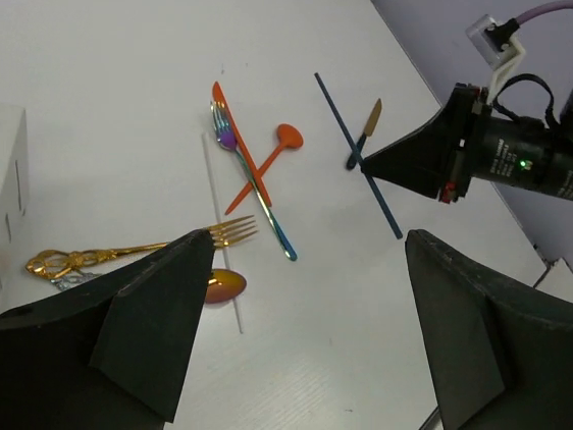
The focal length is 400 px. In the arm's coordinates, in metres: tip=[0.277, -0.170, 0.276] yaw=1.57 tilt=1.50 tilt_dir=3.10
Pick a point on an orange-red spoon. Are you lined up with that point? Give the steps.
Orange-red spoon: pixel (291, 140)
Where the gripper would land, going straight down: (157, 360)
Offset right in the image ~ 0.106 m
Offset up in the image ~ 0.285 m
Image right, in the arm's axes = (cos(yaw), sin(yaw)) = (cos(1.57), sin(1.57)) = (0.001, 1.000)
Image up, in the arm's axes = (-sin(yaw), cos(yaw)) = (-1.000, 0.001)
Move = offset right * image right + offset up * image up = 0.106 * (0.001, 1.000) + 0.285 * (-1.000, 0.001) = (-0.285, 0.106) m
Goal = tip + move = (0.277, -0.170) + (-0.285, 0.106) = (-0.008, -0.064) m
Distance to move = sqrt((-0.285)**2 + 0.106**2) = 0.304 m
Lined up (within 0.02 m)? 0.304 >= 0.02, so no
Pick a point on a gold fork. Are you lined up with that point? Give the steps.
Gold fork: pixel (52, 264)
Where the gripper would land, going straight down: (157, 360)
Offset right in the image ~ -0.100 m
Offset up in the image ~ 0.063 m
Image right, in the arm's axes = (cos(yaw), sin(yaw)) = (cos(1.57), sin(1.57)) = (0.001, 1.000)
Image up, in the arm's axes = (-sin(yaw), cos(yaw)) = (-1.000, 0.001)
Move = offset right * image right + offset up * image up = -0.100 * (0.001, 1.000) + 0.063 * (-1.000, 0.001) = (-0.063, -0.100) m
Goal = tip + move = (0.277, -0.170) + (-0.063, -0.100) = (0.214, -0.270) m
Distance to move = sqrt((-0.063)**2 + (-0.100)**2) = 0.118 m
Lined up (within 0.02 m)? 0.118 >= 0.02, so no
